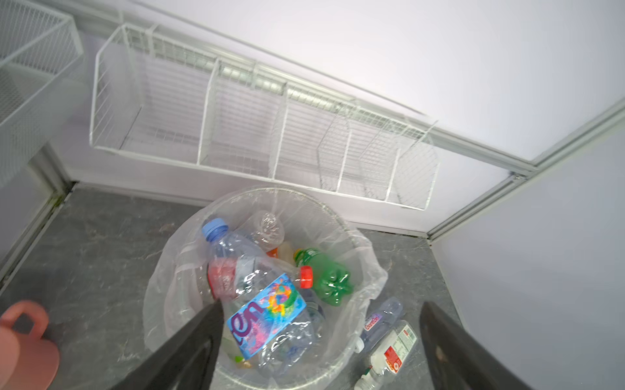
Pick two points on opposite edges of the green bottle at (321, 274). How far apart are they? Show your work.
True size ≈ 4.9 cm
Opposite edges: (312, 284), (335, 261)
Size in the image = √((335 - 312)² + (284 - 261)²) = 33 px
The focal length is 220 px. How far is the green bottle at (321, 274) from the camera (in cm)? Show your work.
Distance from the camera = focal length × true size / size in the image = 220 × 4.9 / 33 = 32.7 cm
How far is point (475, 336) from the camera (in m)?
0.757
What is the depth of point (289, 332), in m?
0.264
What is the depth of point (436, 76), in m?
0.424
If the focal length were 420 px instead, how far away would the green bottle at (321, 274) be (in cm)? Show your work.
Distance from the camera = focal length × true size / size in the image = 420 × 4.9 / 33 = 62.4 cm
